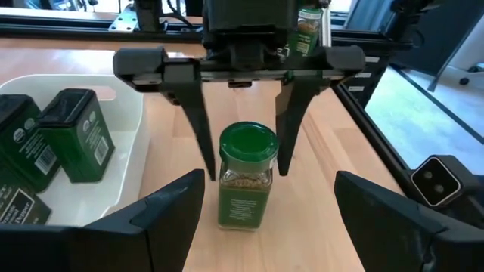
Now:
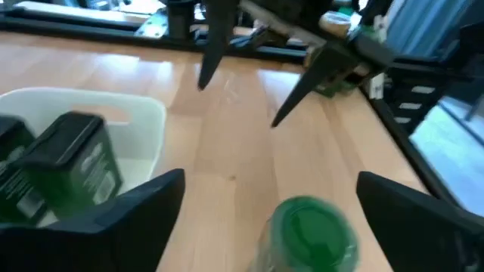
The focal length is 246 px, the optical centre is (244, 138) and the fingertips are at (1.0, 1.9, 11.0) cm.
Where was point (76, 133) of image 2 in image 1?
[76, 101]
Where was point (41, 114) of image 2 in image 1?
[41, 94]
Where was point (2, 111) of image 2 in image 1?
[11, 92]
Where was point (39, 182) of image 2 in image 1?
[52, 139]
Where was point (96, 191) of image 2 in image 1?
[95, 149]
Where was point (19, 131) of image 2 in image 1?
[29, 105]
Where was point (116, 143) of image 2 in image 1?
[105, 115]
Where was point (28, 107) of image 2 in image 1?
[31, 88]
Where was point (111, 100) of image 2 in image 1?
[98, 81]
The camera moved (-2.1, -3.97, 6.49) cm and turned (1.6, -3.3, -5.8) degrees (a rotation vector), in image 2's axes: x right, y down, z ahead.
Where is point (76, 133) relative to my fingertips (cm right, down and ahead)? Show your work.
Match in image 1: (76, 101)
Lens distortion: small
Without the rotation = (76, 101) rotated by (-1.6, 3.3, 5.8) degrees = (101, 94)
Shift in y = 94 - 133 = -39 px
Pixels from centre = 94 - 138 = -44 px
Depth = (focal length × move down - pixels from centre × move ahead) / shift = (246 × (-3.97) - (-44) × 6.49) / (-39) = (-976.62 - (-285.56)) / (-39) = -691.06 / (-39) = 17.7 cm
Right of the camera = (x - centre x) × depth / focal length = (76 - 244) × 17.7 / 246 = -12.1 cm
Down from the camera = (y - centre y) × depth / focal length = (133 - 138) × 17.7 / 246 = -0.4 cm
Offset = (right, down, depth) - fingertips = (-12.1, -0.4, 17.7) - (1.0, 1.9, 11.0) = (-13.1, -2.3, 6.7) cm
Between the fingers? no
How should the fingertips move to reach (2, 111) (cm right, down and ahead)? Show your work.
Match in image 1: (11, 92)
Lens distortion: small
Without the rotation = (11, 92) rotated by (-1.6, 3.3, 5.8) degrees = (43, 80)
Shift in x = 43 - 2 = 41 px
Pixels from centre = 43 - 244 = -201 px
Depth = (focal length × move right - pixels from centre × move ahead) / shift = (246 × (-2.1) - (-201) × 6.49) / 41 = (-516.6 - (-1304.49)) / 41 = 787.89 / 41 = 19.2 cm
Right of the camera ≈ -19.1 cm
Down from the camera ≈ -2.1 cm
Offset = (right, down, depth) - fingertips = (-19.1, -2.1, 19.2) - (1.0, 1.9, 11.0) = (-20.1, -4.0, 8.2) cm
Between the fingers? no
